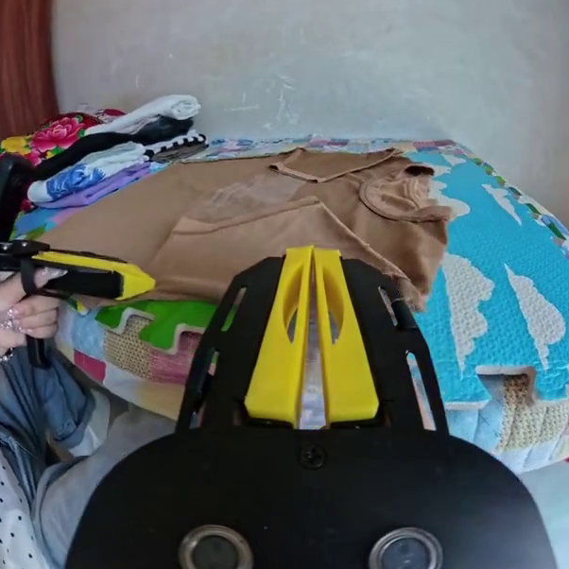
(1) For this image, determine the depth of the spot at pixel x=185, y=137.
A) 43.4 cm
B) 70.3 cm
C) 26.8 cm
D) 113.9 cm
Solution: D
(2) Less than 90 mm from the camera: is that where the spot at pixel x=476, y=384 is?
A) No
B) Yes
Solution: A
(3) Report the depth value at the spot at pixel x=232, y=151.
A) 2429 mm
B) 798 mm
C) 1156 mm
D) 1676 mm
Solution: C
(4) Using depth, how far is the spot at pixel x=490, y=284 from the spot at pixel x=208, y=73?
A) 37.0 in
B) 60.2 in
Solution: B
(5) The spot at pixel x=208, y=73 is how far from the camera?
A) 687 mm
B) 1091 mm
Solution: B
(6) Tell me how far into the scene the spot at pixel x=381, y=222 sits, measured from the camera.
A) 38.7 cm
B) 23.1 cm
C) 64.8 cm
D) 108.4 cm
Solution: A
